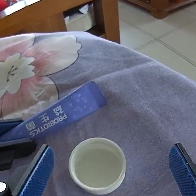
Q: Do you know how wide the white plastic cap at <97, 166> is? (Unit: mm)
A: 37 mm
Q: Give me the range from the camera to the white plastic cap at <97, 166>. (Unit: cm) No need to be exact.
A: 13 cm
